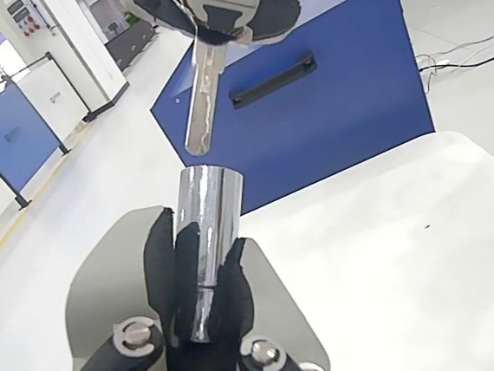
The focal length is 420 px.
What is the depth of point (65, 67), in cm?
614.9
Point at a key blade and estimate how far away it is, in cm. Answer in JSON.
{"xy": [208, 57], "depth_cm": 13.0}
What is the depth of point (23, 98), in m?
5.104
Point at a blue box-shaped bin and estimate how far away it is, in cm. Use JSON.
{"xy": [327, 98], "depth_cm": 64.8}
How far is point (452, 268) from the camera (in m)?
0.412
